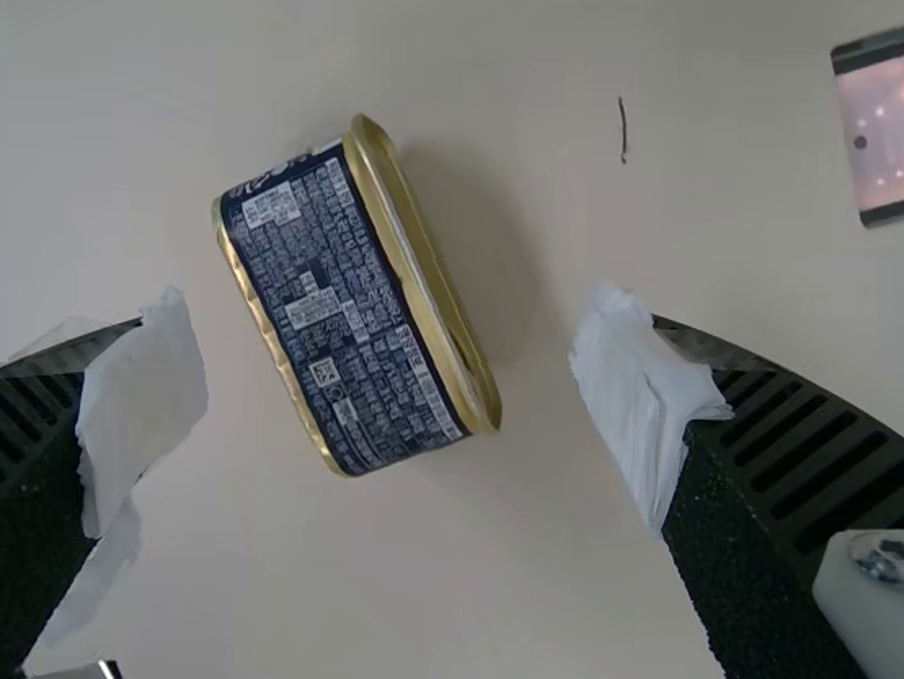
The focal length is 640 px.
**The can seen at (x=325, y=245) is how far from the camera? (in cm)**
17.2 cm or so.

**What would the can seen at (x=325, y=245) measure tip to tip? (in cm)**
About 8.8 cm, I think.

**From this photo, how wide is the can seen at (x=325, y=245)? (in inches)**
roughly 2.1 in

